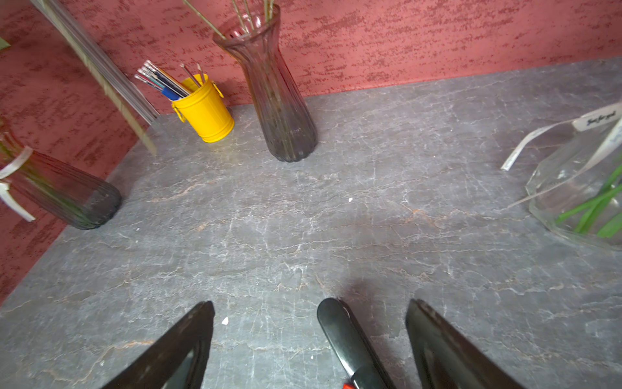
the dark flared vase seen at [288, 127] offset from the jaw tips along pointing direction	31 cm
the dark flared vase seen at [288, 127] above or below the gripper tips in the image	above
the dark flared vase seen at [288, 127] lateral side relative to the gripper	left
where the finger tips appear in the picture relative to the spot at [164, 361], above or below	above
